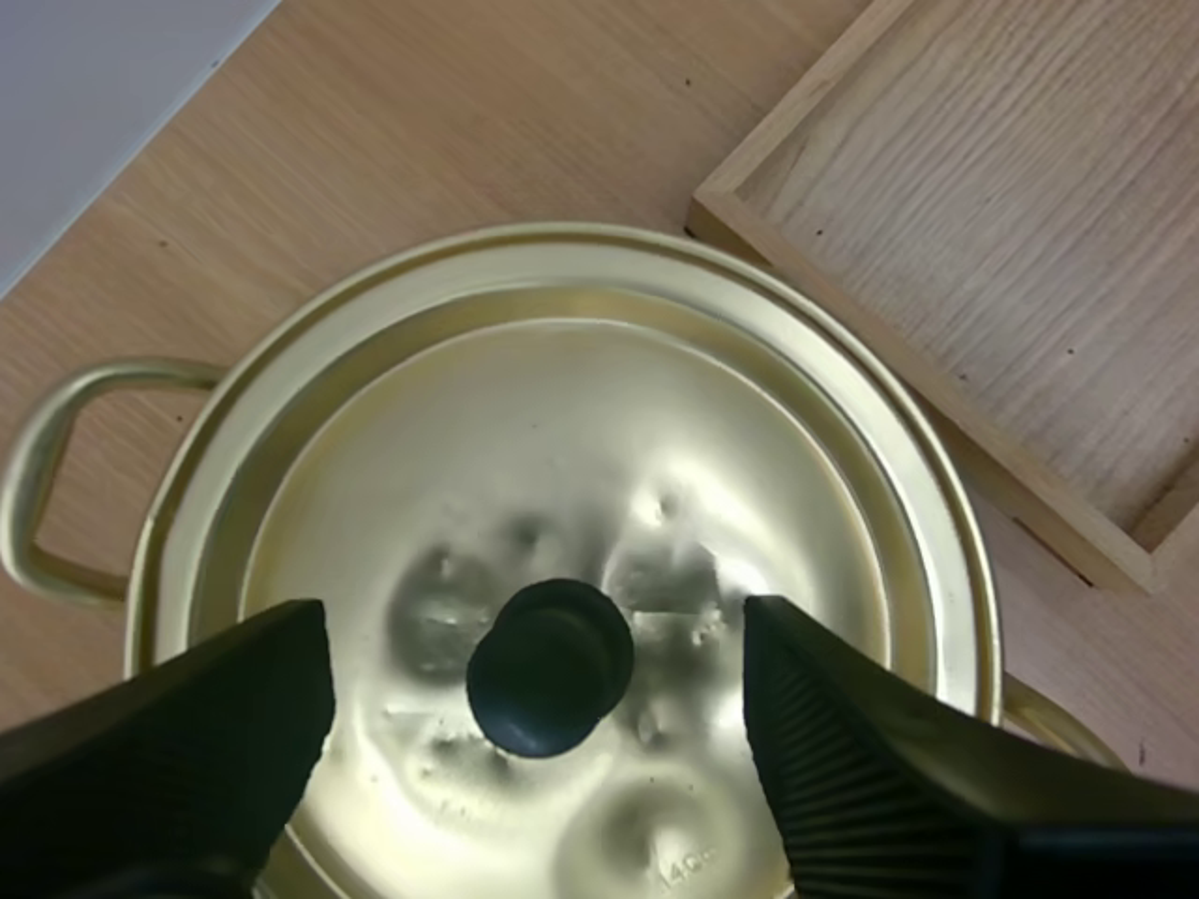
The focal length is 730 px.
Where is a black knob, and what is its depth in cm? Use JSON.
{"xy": [547, 667], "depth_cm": 11.4}
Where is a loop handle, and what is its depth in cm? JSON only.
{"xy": [47, 478], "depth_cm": 13.5}
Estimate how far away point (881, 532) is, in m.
0.145
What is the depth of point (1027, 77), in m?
0.211
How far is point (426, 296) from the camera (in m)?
0.145
